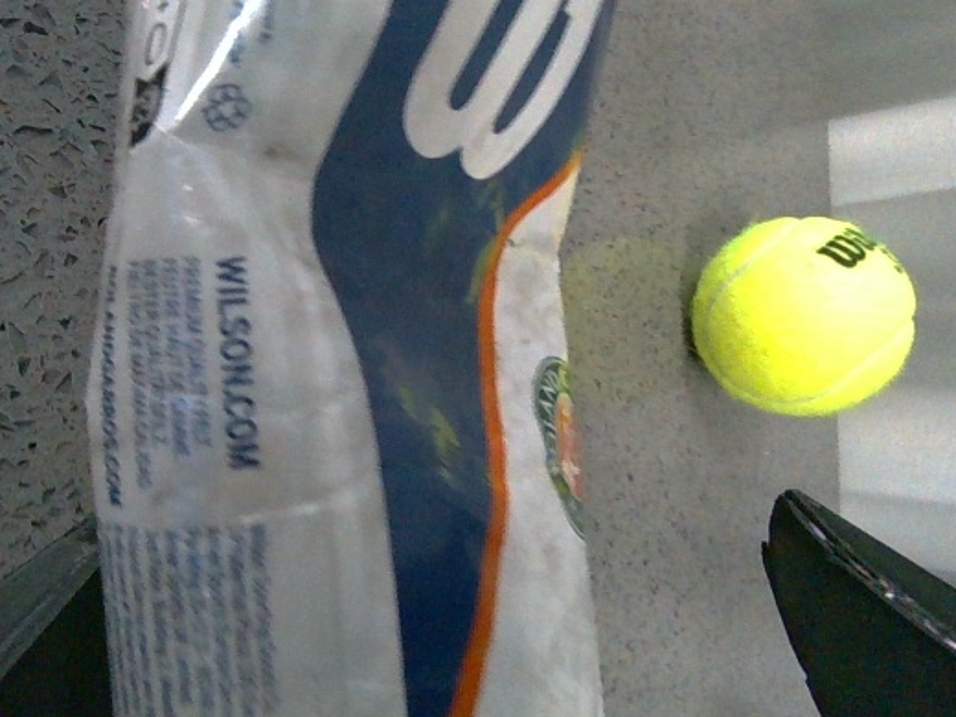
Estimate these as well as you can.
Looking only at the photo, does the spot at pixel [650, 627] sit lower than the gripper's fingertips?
Yes
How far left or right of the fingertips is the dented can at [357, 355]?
Left by 1.1 centimeters
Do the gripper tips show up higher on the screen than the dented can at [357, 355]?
No
